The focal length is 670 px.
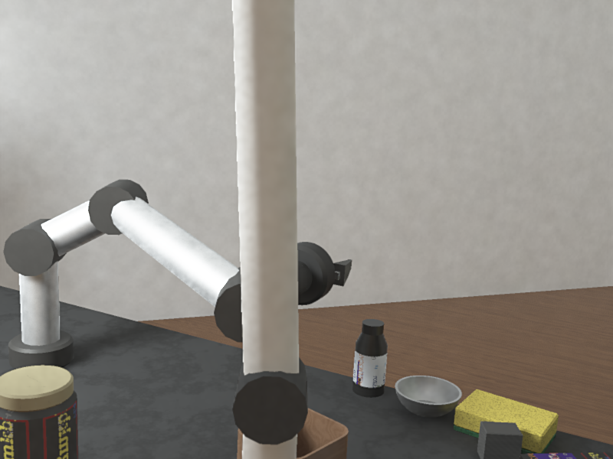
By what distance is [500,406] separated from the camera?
844 millimetres

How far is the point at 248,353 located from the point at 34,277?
561 mm

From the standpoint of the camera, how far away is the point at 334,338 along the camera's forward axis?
9.320ft

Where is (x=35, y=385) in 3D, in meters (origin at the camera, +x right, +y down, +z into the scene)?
(-0.236, 0.136, 0.585)

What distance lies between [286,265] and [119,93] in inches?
95.49

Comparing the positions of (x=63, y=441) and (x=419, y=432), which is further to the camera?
(x=419, y=432)

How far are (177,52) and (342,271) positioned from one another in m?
2.098

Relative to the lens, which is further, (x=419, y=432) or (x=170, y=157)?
(x=170, y=157)

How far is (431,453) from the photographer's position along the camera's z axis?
30.94 inches

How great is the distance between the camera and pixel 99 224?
2.980 feet

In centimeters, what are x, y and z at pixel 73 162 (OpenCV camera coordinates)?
(-93.6, -26.9, 270.0)

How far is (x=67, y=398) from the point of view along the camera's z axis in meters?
0.591

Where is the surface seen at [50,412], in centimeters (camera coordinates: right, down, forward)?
(-21.9, 15.7, 57.6)

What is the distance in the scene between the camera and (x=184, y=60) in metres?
2.767

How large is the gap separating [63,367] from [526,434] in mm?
634

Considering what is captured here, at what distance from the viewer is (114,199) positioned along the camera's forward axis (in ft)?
2.959

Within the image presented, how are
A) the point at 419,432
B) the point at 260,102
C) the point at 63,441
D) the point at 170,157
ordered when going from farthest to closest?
1. the point at 170,157
2. the point at 419,432
3. the point at 63,441
4. the point at 260,102

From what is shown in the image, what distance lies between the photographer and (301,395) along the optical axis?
474mm

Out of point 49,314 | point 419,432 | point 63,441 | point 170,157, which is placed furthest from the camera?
point 170,157

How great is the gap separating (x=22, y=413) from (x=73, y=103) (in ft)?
7.508

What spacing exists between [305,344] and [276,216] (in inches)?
92.54

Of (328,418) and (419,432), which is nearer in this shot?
(328,418)

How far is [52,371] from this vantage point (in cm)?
61.4
